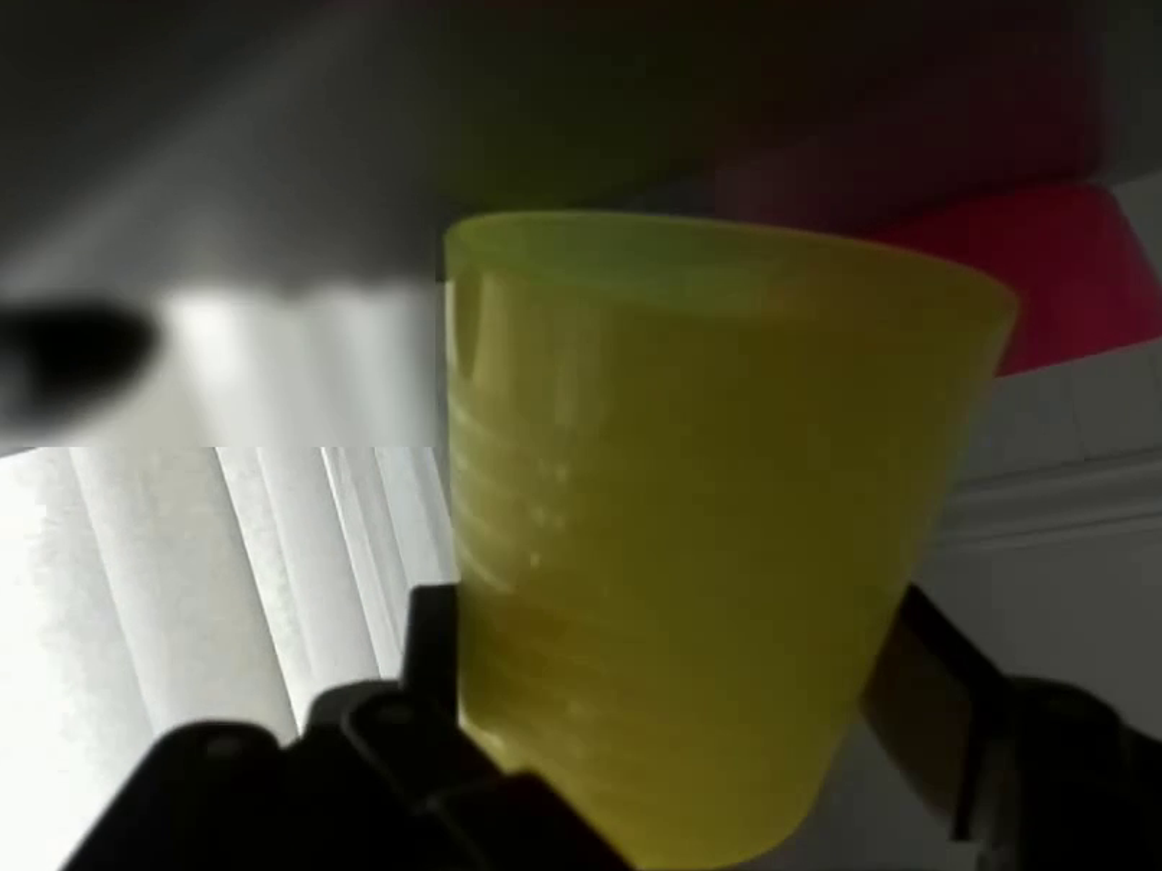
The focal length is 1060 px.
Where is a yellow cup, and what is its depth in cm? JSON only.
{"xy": [694, 491], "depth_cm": 11.5}
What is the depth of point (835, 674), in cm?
13.5
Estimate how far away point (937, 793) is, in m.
0.137
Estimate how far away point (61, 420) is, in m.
0.295
